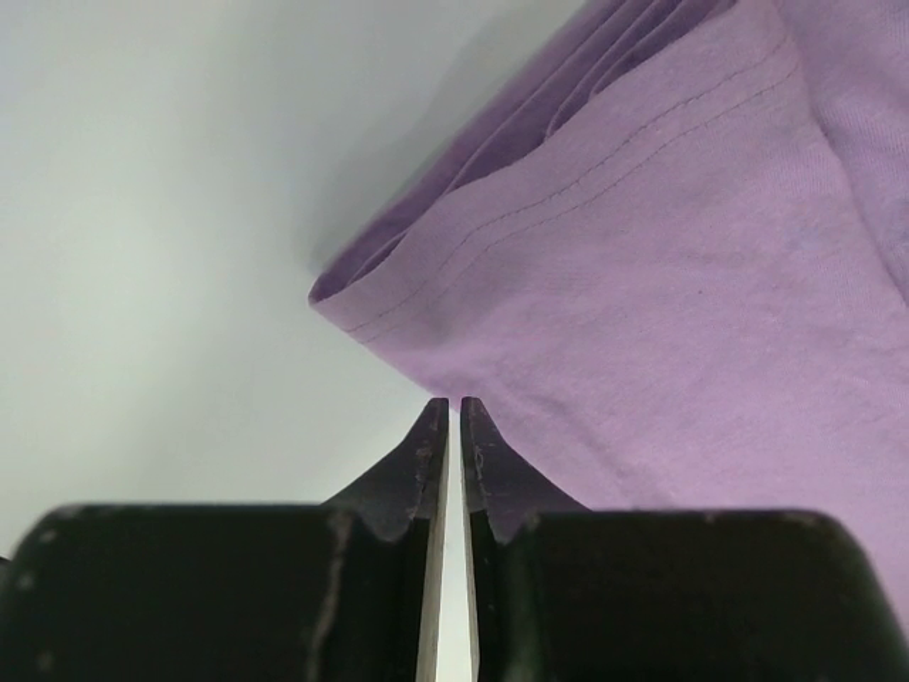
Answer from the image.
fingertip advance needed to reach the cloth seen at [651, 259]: 1.3 in
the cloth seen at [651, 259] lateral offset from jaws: right: 2.3 in
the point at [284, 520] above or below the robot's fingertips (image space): below
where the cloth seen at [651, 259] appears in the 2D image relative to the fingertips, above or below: above
